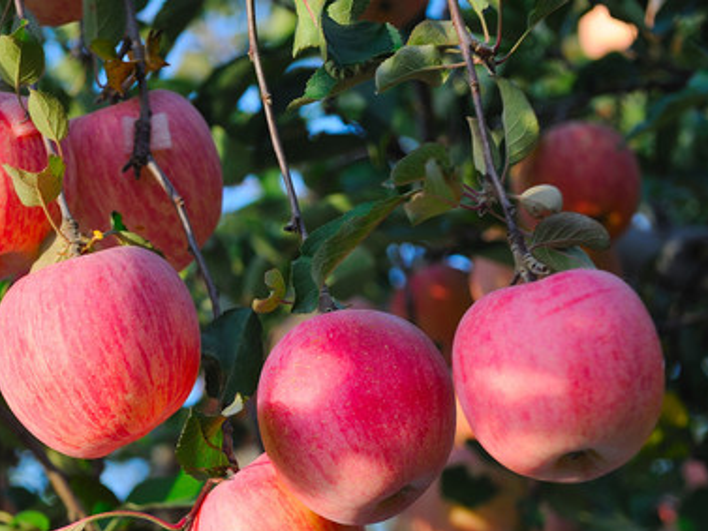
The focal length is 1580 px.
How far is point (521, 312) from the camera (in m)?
0.58
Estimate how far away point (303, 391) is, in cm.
60.8
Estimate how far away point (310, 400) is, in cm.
60.5
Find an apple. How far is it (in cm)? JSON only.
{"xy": [560, 376], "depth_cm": 57.3}
